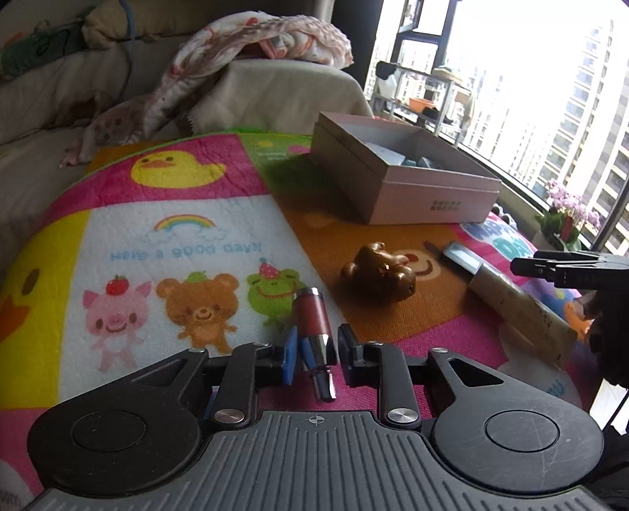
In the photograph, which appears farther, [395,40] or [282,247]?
[395,40]

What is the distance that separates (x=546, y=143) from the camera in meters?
1.615

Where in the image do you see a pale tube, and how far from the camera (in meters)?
[510,302], 0.214 meters

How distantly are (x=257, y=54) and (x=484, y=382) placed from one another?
0.577 m

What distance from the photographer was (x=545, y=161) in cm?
166.6

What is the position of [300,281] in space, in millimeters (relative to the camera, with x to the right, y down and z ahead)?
(-11, 16, 220)

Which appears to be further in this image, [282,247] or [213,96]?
[213,96]

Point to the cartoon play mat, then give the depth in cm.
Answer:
[188, 220], 24.6 cm

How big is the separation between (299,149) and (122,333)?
36.5cm

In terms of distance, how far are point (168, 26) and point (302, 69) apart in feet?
2.313

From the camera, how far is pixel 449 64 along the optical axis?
205.4cm

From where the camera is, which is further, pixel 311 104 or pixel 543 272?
pixel 311 104

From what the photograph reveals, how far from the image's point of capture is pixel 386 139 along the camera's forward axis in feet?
1.473

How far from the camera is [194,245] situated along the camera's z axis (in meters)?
0.222

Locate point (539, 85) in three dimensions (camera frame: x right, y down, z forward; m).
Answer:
(1.754, -1.363, 1.491)

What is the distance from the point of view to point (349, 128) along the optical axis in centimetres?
41.8

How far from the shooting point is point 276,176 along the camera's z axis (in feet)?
1.140

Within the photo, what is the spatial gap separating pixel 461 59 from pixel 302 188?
107.02 inches

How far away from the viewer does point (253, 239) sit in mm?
246

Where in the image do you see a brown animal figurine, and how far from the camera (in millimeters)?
(379, 271), 205 millimeters
